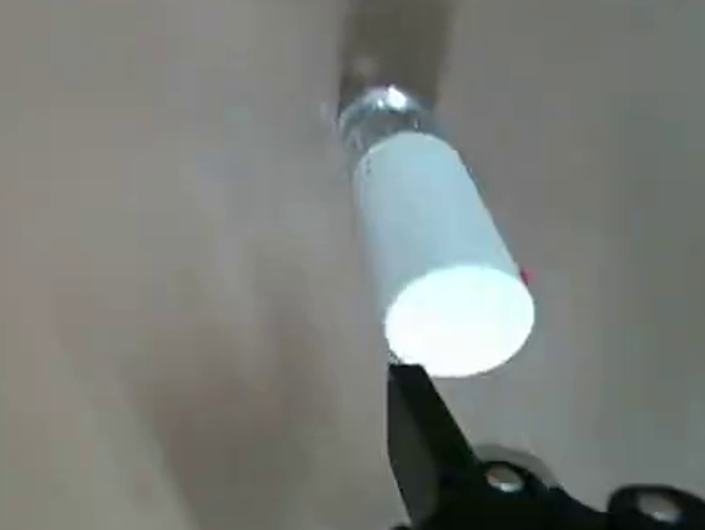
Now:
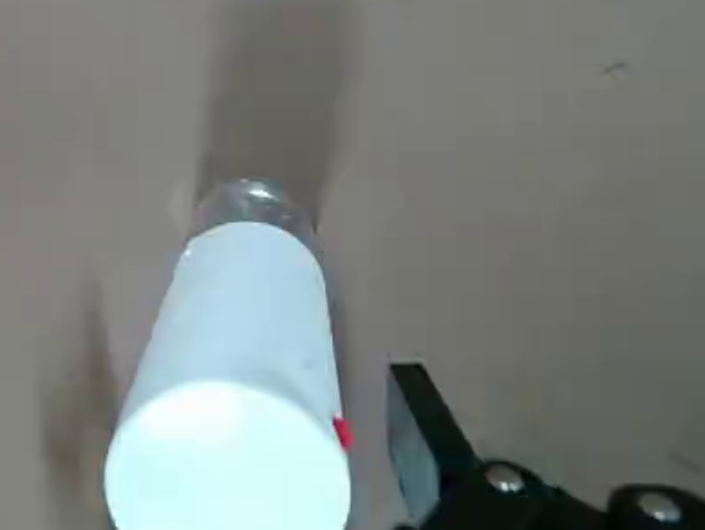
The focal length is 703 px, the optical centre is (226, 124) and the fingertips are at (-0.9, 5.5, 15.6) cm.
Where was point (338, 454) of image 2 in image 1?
[524, 289]
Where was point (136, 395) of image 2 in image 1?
[386, 289]
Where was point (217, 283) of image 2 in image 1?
[403, 189]
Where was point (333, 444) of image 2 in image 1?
[520, 283]
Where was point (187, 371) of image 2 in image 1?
[418, 265]
